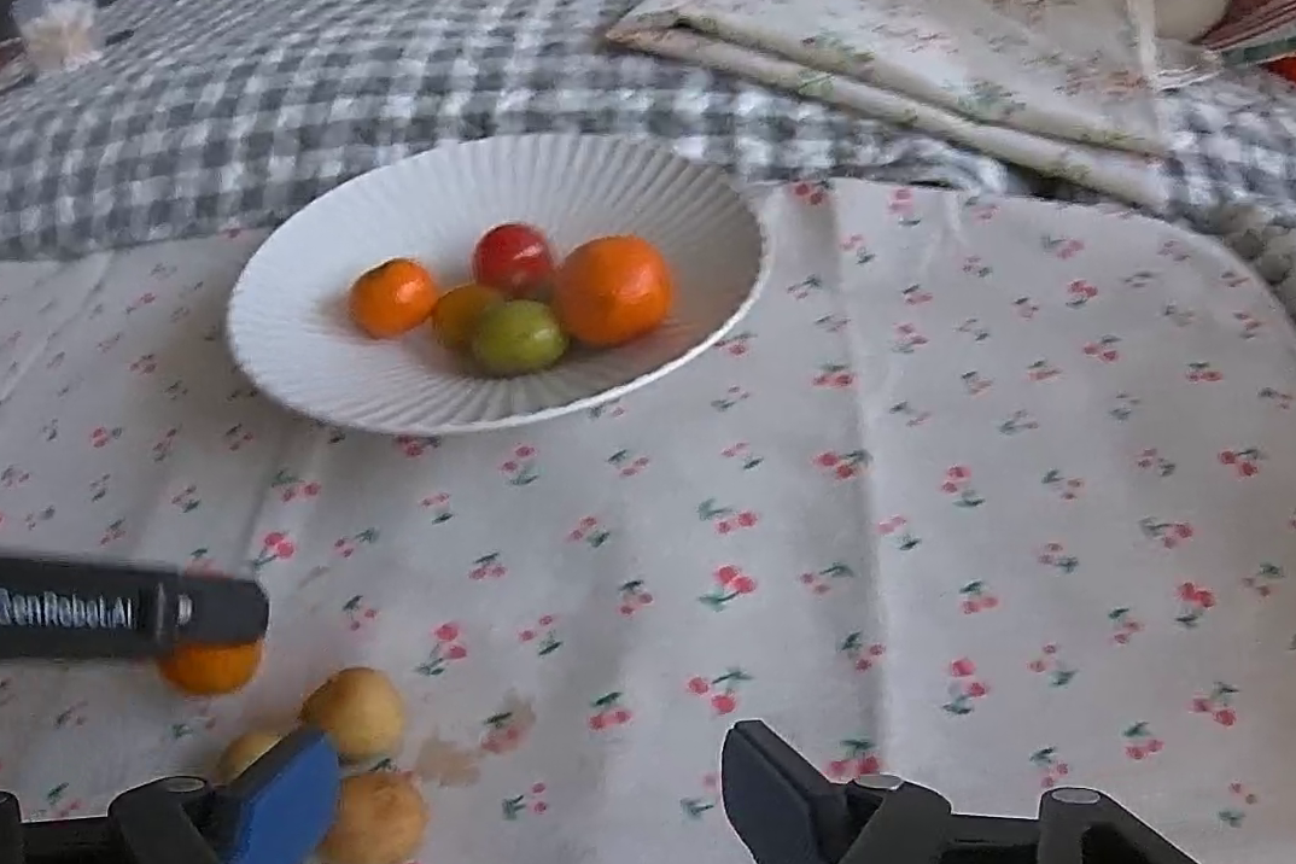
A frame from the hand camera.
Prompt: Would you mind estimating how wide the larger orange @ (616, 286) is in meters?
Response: 0.042

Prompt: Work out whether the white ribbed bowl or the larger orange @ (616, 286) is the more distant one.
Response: white ribbed bowl

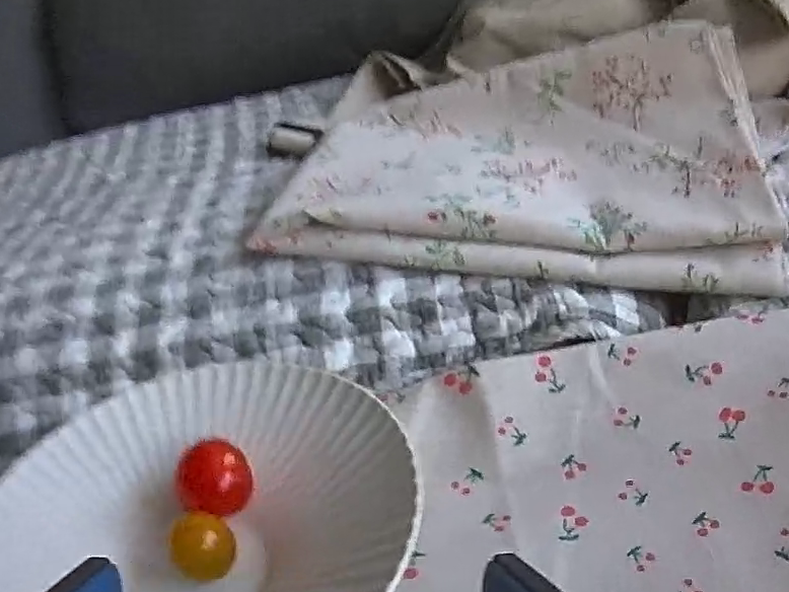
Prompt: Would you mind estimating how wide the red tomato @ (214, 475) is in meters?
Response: 0.035

